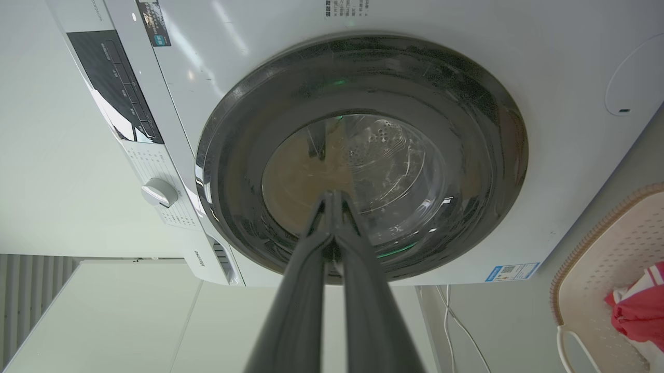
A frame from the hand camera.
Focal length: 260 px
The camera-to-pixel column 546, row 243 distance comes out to 0.54 meters.
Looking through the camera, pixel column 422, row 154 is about 0.40 meters away.
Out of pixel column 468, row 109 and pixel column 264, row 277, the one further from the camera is pixel column 264, row 277.
